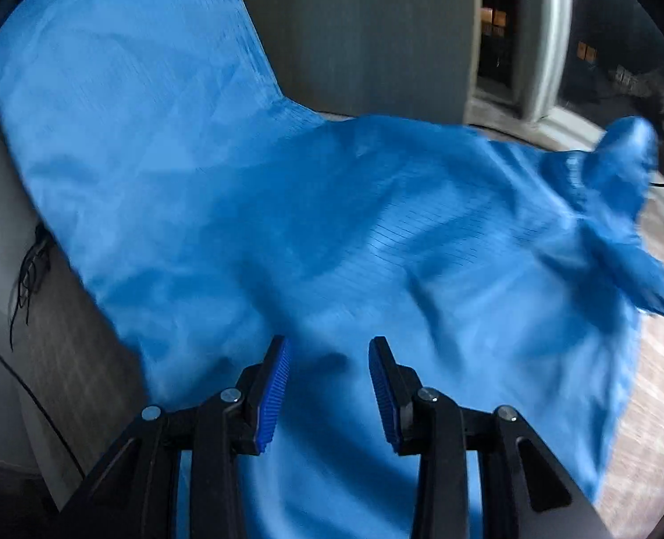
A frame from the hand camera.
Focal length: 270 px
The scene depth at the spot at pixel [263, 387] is 8 cm.
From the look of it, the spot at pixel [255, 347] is 14 cm from the camera.
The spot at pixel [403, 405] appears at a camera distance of 7 cm.
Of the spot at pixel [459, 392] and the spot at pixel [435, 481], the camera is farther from the spot at pixel [459, 392].
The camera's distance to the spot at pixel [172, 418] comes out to 7 cm.
